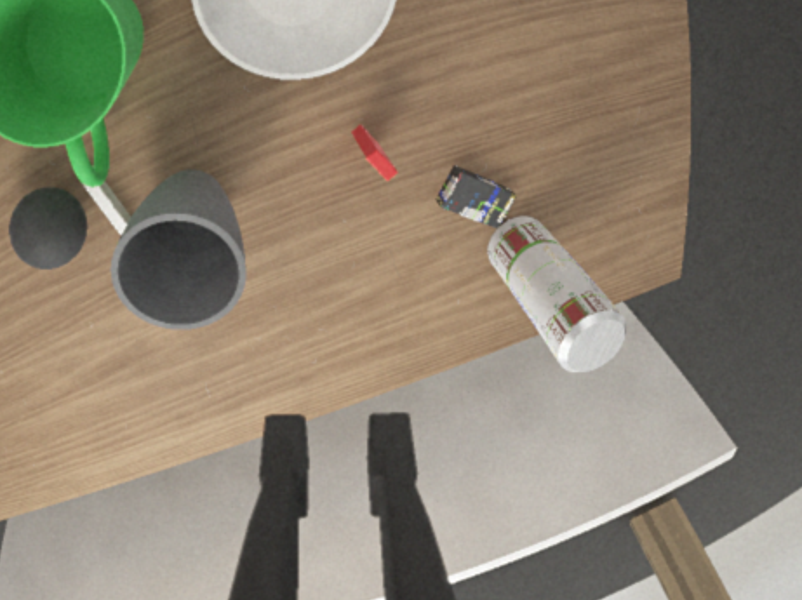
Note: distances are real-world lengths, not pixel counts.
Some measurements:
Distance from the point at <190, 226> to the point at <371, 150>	13.9 centimeters
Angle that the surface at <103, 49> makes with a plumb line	90 degrees
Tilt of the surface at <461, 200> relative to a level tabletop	0 degrees
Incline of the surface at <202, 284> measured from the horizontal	84 degrees
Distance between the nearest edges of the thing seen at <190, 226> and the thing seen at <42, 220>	3.9 centimeters
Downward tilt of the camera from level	51 degrees
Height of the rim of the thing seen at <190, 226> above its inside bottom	9.0 centimeters
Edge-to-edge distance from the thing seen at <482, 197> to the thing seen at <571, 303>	0.7 centimeters
